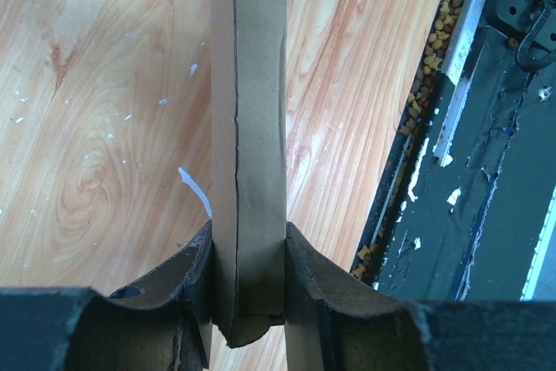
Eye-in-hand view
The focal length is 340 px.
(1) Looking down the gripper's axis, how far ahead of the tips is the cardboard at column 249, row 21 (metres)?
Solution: 0.036
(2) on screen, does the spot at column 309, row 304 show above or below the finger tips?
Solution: below
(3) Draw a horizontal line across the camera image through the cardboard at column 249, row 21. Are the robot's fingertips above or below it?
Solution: below
